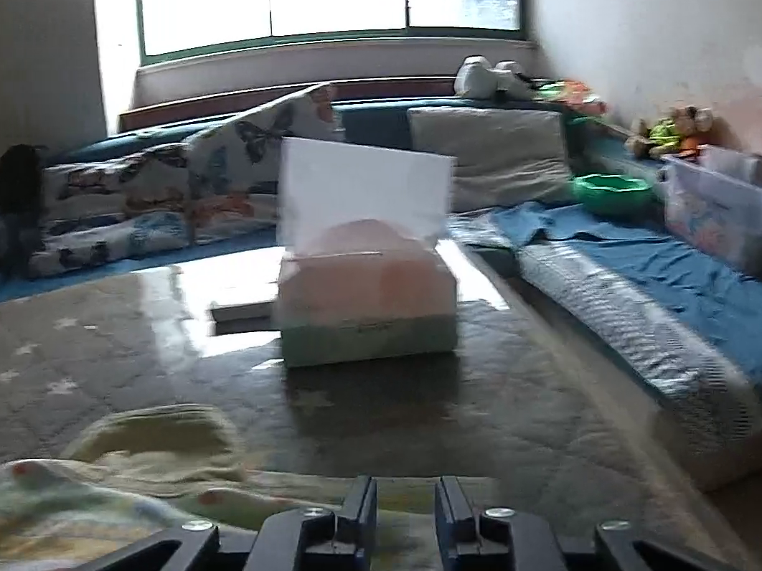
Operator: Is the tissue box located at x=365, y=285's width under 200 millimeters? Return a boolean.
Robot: true
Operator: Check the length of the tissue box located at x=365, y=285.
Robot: approx. 140 millimeters
